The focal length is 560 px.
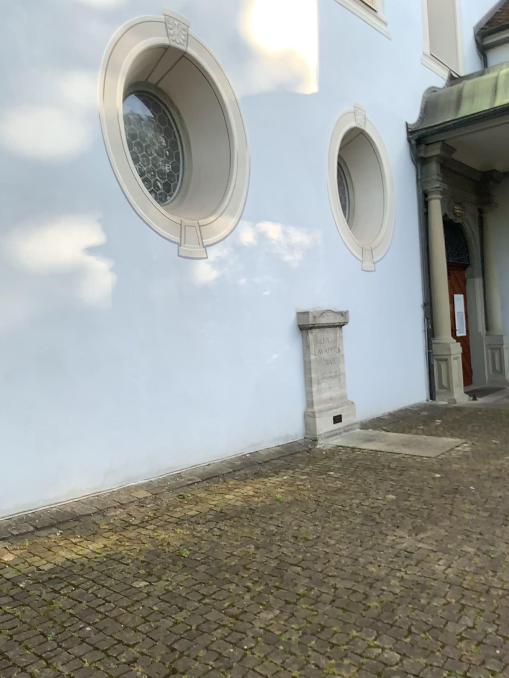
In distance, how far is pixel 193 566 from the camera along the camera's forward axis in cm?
318

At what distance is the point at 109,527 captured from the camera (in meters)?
3.87

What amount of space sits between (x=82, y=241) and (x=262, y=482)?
2571mm

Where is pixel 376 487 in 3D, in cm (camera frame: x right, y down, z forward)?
(100, 127, 459)

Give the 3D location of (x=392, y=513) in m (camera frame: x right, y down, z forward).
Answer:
(0.97, 1.27, 3.93)

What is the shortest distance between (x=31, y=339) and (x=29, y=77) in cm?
204

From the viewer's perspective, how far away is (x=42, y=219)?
4.43 m

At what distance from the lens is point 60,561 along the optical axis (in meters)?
3.32

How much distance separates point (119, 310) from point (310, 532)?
2.54 meters

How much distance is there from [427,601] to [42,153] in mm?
4068

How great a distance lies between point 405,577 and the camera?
2930 mm

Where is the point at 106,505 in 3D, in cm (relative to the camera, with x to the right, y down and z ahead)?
(-114, 135, 435)

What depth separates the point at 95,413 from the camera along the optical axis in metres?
4.74

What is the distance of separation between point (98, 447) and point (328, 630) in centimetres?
282

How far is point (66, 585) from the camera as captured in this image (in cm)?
301

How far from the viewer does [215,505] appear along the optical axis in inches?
168

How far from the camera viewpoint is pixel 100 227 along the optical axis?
16.0ft

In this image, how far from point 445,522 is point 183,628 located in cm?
198
